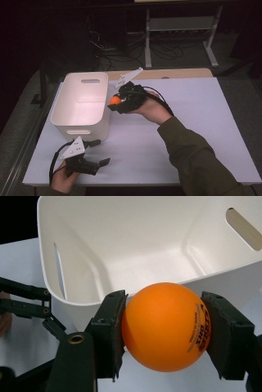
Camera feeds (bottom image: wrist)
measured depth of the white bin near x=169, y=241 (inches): 14.2
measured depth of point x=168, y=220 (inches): 12.9
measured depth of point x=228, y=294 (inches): 8.3
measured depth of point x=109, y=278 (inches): 13.6
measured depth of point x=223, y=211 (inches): 11.4
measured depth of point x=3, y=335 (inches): 11.6
